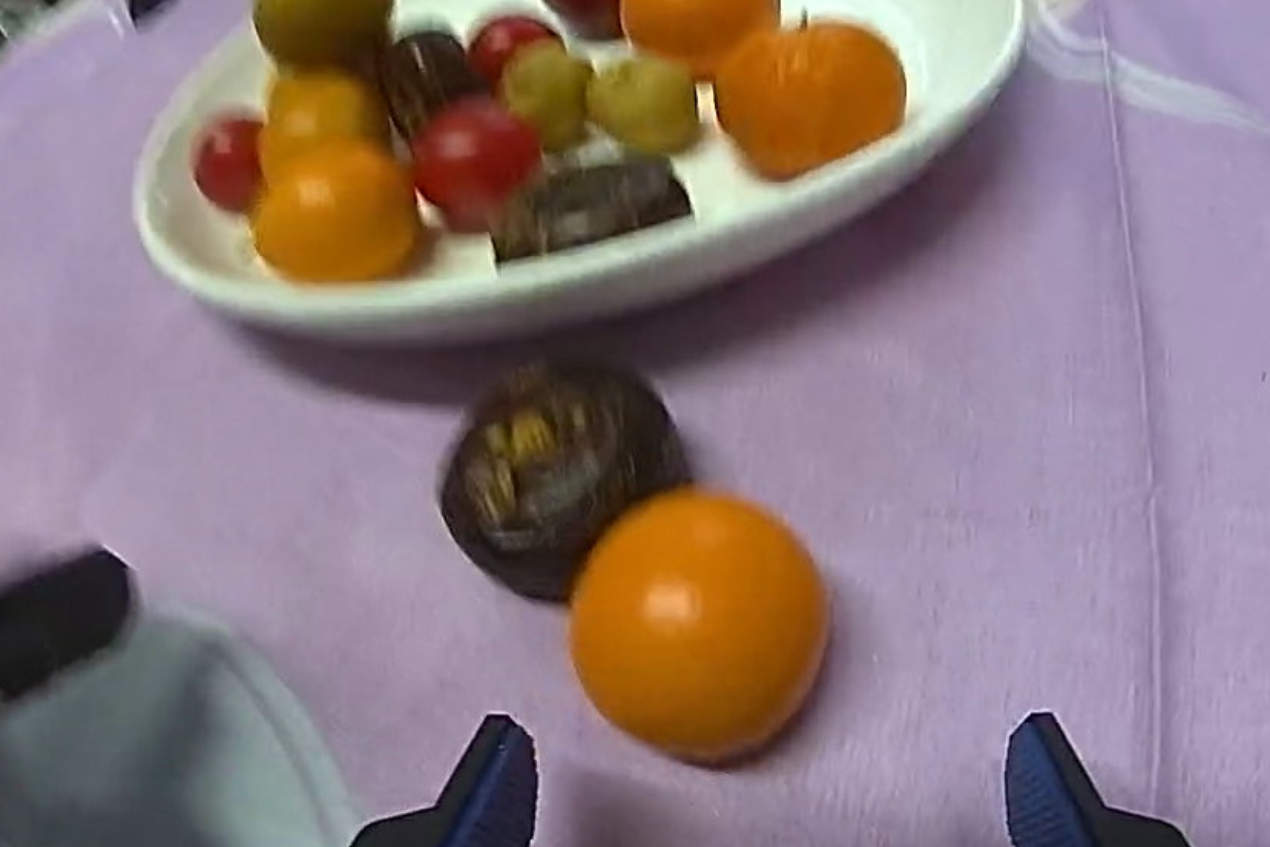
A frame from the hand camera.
Can you estimate how wide the orange tomato actually is (m)? Leave out the unit.
Answer:
0.037
Tell me the distance from the viewpoint to the orange tomato. Answer in m. Leave out the unit.
Answer:
0.125
